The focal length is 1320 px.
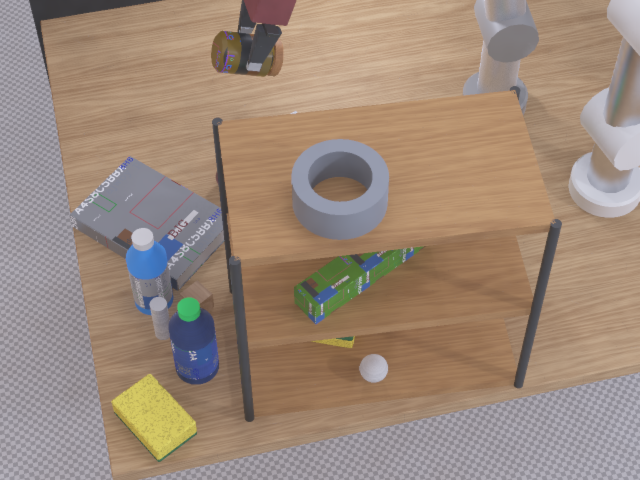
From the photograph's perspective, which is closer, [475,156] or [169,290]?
[475,156]

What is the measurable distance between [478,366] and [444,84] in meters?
0.559

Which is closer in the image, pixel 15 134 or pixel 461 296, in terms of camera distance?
pixel 461 296

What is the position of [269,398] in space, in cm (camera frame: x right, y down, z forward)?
(-7.1, 22.1, 183.9)

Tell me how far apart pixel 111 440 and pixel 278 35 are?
2.038ft

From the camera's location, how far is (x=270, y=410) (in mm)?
1830

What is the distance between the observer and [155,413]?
180.6 centimetres

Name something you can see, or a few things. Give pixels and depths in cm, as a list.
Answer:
- bottle [148,270]: 185.1 cm

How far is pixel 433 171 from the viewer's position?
1611mm

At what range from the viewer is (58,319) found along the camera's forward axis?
2812mm

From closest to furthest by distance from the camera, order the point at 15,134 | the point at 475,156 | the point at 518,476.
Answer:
the point at 475,156 < the point at 518,476 < the point at 15,134

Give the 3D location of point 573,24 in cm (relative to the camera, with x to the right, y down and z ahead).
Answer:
(44.2, -37.6, 229.6)

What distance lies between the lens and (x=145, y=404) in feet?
5.951

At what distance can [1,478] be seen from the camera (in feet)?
8.505

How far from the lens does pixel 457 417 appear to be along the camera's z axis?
8.760ft

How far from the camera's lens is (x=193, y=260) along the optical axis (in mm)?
1962

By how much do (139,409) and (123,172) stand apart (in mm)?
427

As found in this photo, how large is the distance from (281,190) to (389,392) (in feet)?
1.305
